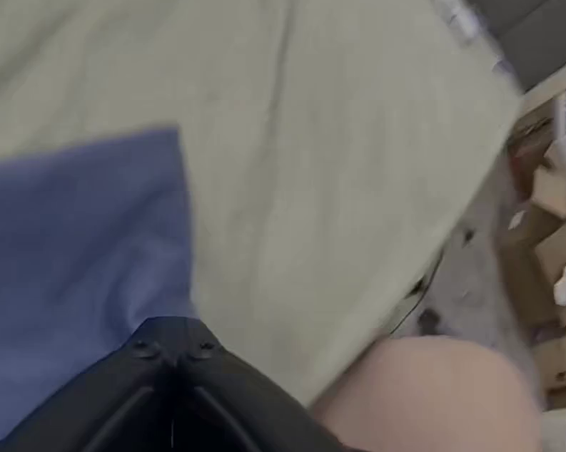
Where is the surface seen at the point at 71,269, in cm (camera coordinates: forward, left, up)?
(15.4, 8.7, -2.1)

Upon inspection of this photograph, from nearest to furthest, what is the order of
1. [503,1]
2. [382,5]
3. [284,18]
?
[284,18]
[382,5]
[503,1]

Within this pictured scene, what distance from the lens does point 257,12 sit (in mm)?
307

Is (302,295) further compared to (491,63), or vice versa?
(491,63)

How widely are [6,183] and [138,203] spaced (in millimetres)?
61

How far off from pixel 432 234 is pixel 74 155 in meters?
0.326

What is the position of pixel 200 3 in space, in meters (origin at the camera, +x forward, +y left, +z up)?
(0.263, 0.055, 0.163)

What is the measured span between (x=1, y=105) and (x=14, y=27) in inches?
2.04

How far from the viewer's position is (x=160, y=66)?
0.222 metres

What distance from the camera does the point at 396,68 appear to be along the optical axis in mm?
463

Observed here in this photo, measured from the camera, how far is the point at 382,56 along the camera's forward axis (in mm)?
450

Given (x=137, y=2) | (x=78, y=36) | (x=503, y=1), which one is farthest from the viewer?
(x=503, y=1)

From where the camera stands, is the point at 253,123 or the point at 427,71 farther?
the point at 427,71

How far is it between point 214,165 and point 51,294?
0.386 ft

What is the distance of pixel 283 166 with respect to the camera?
0.880 ft

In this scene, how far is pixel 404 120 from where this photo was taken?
1.389 feet

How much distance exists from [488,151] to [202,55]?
519mm

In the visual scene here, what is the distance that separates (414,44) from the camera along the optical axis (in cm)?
54.7

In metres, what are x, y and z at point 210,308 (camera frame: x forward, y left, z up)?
(0.198, 0.034, -0.041)

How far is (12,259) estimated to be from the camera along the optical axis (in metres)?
0.138

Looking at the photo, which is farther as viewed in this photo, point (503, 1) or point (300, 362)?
point (503, 1)

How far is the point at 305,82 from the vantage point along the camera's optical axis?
1.044 feet

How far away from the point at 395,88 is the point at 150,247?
36.4cm
